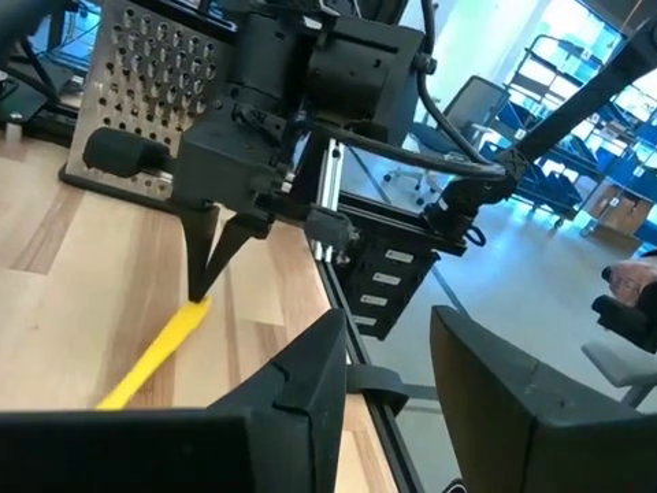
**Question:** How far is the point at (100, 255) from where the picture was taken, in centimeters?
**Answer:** 36.1

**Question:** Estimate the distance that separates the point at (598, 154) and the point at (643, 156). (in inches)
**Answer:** 18.4

